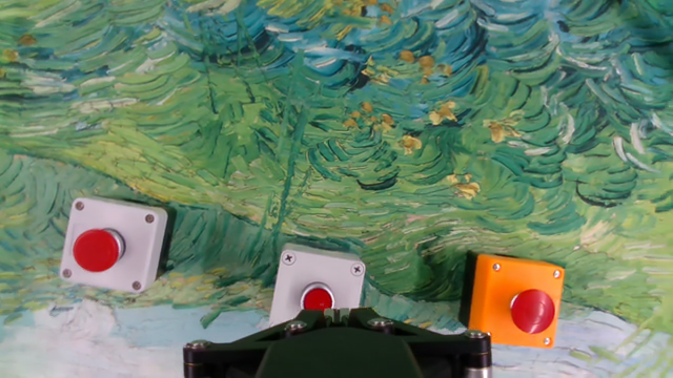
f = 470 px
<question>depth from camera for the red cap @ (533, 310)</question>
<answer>0.420 meters</answer>
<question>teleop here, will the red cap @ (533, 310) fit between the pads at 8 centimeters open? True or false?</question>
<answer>true</answer>
